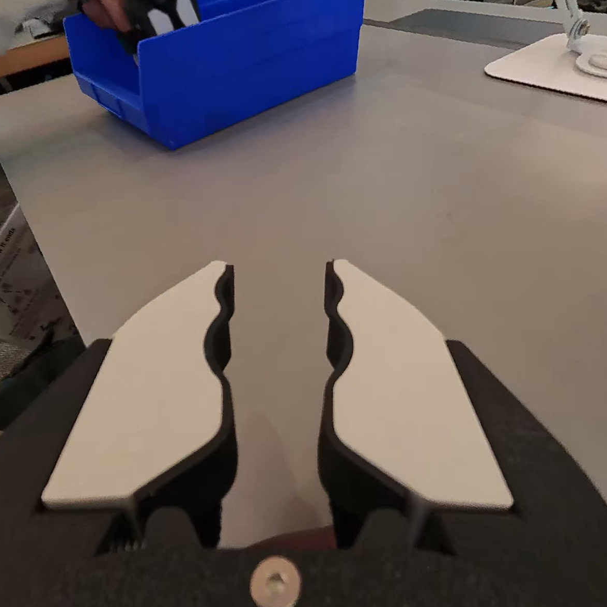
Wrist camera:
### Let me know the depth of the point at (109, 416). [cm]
Roughly 7.3 cm

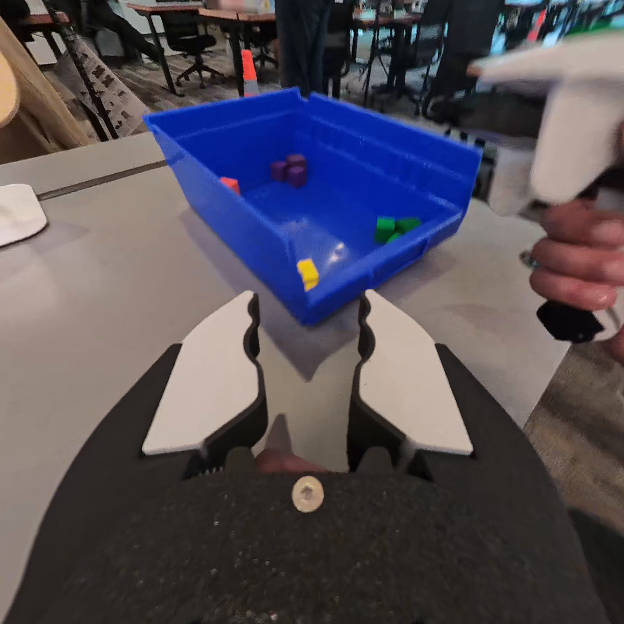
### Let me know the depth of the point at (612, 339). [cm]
Roughly 15.8 cm

